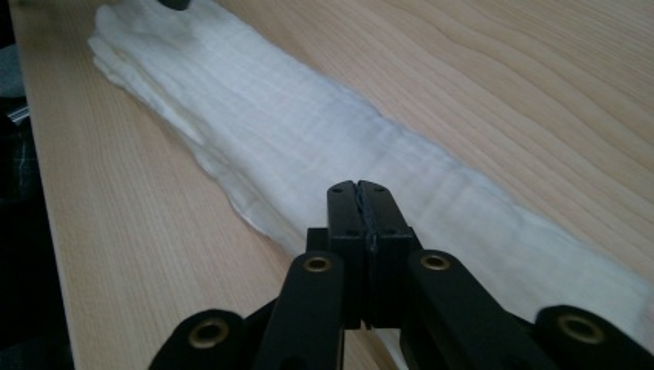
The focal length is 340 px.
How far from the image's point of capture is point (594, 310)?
9.2cm

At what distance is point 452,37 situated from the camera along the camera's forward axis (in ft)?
0.61

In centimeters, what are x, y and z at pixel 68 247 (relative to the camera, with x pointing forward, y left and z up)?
(15.4, 11.9, -2.9)

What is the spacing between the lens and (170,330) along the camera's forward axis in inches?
5.09

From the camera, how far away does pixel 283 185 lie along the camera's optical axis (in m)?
0.14

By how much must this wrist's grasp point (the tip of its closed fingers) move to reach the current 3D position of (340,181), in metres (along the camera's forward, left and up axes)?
(0.025, 0.003, 0.008)

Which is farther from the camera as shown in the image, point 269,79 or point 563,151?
point 269,79

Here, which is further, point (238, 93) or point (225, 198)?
point (238, 93)

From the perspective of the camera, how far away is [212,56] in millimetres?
195

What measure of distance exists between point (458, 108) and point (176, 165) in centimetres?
14.2

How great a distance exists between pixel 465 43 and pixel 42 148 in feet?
0.79

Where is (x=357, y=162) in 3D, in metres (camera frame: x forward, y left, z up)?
(0.142, -0.013, 0.009)

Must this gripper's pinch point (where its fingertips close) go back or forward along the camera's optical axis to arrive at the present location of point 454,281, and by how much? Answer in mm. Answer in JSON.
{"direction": "back", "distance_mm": 50}

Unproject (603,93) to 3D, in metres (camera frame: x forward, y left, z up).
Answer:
(0.155, -0.129, 0.043)

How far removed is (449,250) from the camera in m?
0.11

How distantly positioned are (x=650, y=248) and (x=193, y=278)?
174 mm

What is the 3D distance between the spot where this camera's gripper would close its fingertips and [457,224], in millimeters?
36

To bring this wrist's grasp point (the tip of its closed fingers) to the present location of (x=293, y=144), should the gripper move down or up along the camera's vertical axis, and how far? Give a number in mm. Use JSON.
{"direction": "up", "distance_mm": 26}

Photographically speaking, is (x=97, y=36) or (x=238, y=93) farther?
(x=97, y=36)

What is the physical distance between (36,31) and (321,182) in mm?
263

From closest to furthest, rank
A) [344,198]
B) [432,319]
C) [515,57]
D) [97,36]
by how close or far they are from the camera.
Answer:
[432,319] < [344,198] < [515,57] < [97,36]

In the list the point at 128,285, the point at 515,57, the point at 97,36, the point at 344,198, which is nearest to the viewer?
the point at 344,198

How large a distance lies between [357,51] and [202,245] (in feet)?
0.43

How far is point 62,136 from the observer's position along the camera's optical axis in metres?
0.19

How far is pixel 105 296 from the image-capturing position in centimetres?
14.0

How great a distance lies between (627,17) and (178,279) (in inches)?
10.12

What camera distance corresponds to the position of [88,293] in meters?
0.14
